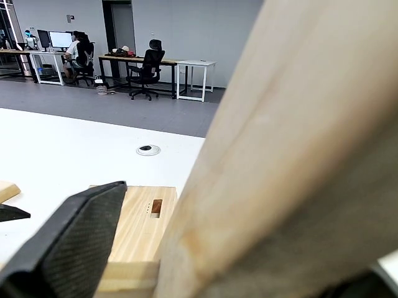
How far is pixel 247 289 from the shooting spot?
60mm

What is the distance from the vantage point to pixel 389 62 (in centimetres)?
4.0

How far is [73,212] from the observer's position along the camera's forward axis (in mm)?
62

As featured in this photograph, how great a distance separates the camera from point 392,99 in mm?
41

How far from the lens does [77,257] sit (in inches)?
2.38

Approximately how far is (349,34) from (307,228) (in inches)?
1.93

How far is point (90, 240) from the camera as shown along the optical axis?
0.222 ft

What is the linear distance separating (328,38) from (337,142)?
0.026 meters

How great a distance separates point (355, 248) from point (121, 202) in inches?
3.51

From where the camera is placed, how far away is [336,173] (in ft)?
0.154

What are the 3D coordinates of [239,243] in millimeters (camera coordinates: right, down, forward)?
(13, 23, 56)

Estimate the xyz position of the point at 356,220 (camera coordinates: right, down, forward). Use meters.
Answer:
(0.042, 0.014, 0.048)

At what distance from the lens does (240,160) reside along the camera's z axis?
0.059 m

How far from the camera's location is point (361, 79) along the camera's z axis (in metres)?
0.043

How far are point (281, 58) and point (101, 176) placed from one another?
1.085 feet

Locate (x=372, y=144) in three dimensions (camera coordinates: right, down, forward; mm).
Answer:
(42, -5, 45)

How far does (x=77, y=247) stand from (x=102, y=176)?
0.290 metres
